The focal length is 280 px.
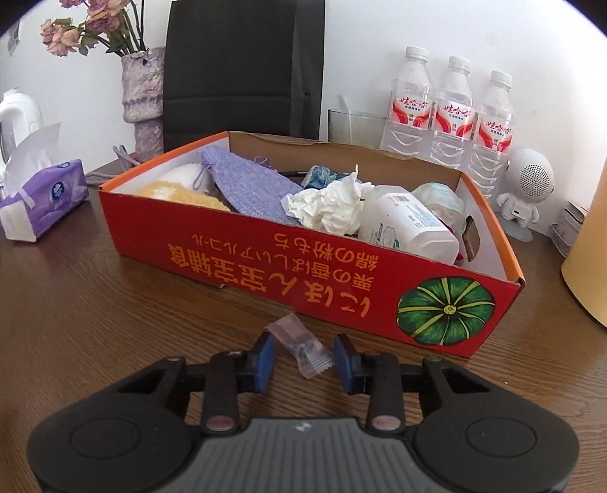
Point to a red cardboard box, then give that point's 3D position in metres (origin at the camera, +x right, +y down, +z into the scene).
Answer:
[243,261], at (-0.039, -0.007, 0.179)

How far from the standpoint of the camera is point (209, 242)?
0.585 feet

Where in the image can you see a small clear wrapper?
(303, 347)

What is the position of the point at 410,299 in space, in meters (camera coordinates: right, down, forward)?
(0.060, 0.015, 0.153)

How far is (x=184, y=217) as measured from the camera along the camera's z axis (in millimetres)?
172

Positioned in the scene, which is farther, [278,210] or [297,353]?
[278,210]

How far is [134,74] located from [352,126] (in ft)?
1.342

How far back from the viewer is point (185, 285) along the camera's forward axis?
0.684 feet

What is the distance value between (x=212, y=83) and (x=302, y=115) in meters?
0.150

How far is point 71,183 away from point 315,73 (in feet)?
1.328

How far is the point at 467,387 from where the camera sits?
7.1 centimetres

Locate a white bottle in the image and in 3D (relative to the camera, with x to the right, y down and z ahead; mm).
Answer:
(405, 228), at (66, -30, 176)

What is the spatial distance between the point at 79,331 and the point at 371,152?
13.78 inches

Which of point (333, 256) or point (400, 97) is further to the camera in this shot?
point (400, 97)

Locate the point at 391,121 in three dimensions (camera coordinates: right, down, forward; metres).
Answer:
(0.120, -0.210, 0.339)

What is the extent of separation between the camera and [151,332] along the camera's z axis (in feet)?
0.561

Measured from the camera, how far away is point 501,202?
1.125 feet

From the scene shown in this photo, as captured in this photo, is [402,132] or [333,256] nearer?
[333,256]

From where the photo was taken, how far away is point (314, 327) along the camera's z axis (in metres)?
0.185

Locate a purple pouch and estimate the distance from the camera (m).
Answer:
(247, 189), 0.273 m

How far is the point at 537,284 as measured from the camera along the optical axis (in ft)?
0.792
